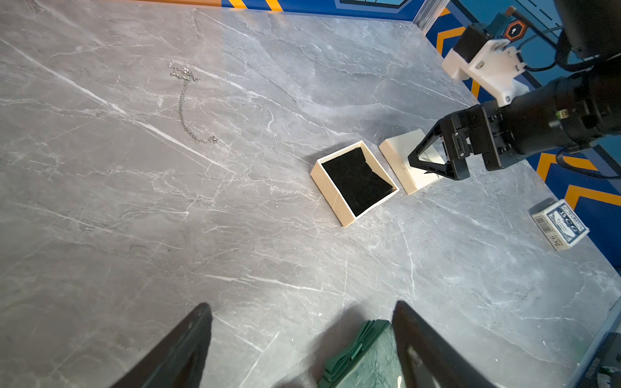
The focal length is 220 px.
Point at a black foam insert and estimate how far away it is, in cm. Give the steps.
Location: (361, 186)
Endpoints: (343, 154), (375, 203)
Size in pixels = √((375 − 343)² + (203 − 154)²) = 59 px
Actual size ≈ 7.5 cm
Distance = focal length × actual size / size in pixels = 220 × 7.5 / 59 = 28.0 cm
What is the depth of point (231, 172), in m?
0.273
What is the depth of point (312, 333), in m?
0.224
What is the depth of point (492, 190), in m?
0.403
